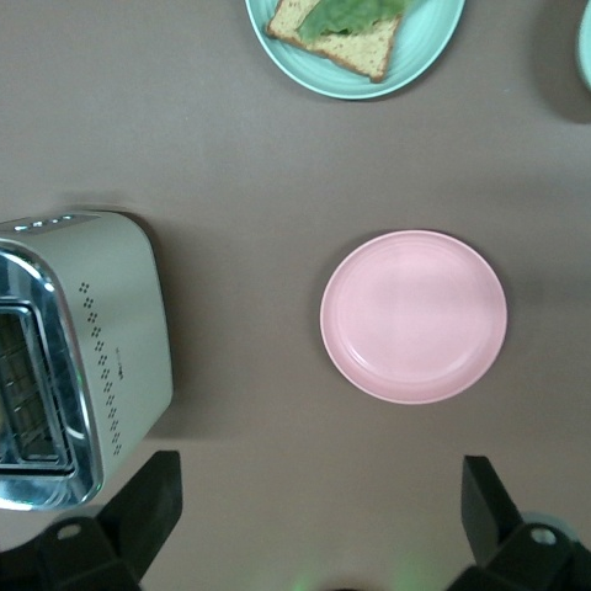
how much sideways and how much vertical for the gripper to target the pink plate near (413,304)
Report lengths in millimeters.
77 mm right and 26 mm up.
According to the camera on the gripper, do we move up or down to point at the blue plate near (429,25)?
Up.
Suppose you drive the end effector forward by 100 mm. Would you still come up short of the blue plate near (429,25)? Answer yes or no.
Yes.
How far ahead of the fingertips is the pink plate near (413,304), measured along the gripper's pointing direction (millimeters)?
369 mm.
sideways move needed to align with the blue plate near (429,25) (millimeters)?
81 mm right.
